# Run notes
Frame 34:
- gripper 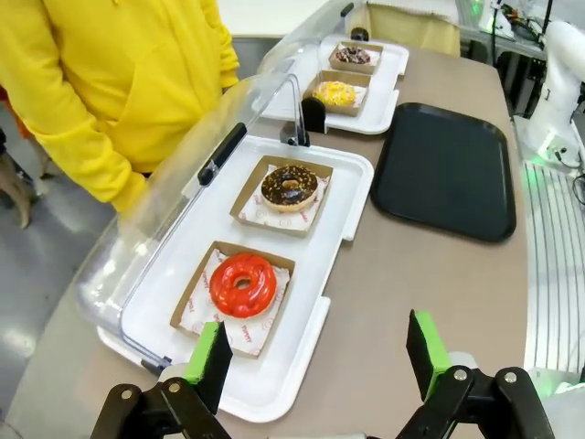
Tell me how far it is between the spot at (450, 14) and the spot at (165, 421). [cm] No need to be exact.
roughly 168 cm
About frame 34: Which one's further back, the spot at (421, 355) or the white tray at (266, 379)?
The farther one is the white tray at (266, 379).
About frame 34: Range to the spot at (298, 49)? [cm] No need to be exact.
It's about 63 cm away.
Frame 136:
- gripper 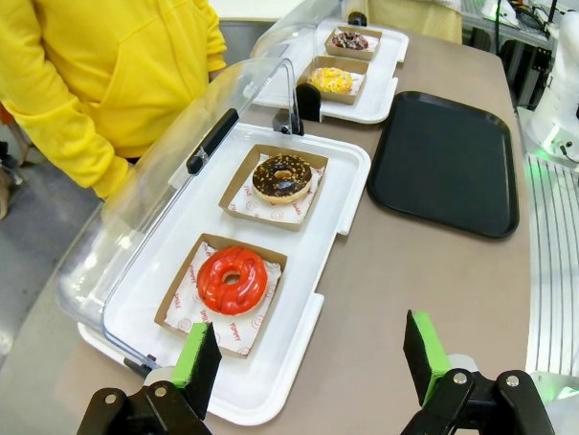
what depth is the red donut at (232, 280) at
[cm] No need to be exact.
Roughly 44 cm.
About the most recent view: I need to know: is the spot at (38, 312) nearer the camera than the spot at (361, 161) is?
No.
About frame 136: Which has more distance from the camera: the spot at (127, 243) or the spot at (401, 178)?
That's the spot at (401, 178).
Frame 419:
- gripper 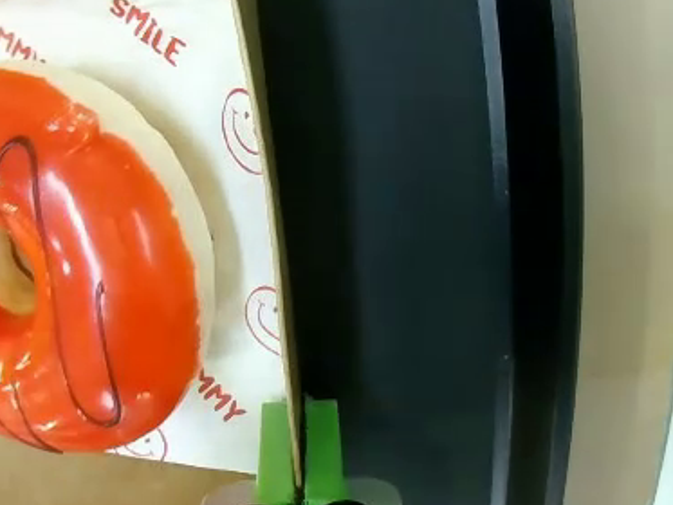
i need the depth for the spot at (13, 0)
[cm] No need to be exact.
The spot at (13, 0) sits about 14 cm away.
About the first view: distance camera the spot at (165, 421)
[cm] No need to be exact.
9 cm, roughly.
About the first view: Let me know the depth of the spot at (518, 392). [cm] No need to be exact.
The depth is 8 cm.
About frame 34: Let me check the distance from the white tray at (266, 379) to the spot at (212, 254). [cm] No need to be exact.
~20 cm
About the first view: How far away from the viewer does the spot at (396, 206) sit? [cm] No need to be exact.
53 cm.
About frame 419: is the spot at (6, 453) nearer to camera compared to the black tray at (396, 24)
No.
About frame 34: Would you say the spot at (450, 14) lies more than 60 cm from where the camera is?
Yes.
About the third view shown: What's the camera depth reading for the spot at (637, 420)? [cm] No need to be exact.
The spot at (637, 420) sits about 16 cm away.
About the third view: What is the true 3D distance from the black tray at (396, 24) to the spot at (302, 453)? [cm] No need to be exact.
9 cm or so.
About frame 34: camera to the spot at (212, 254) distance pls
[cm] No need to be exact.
Depth: 48 cm.
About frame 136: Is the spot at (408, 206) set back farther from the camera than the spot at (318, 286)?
Yes.
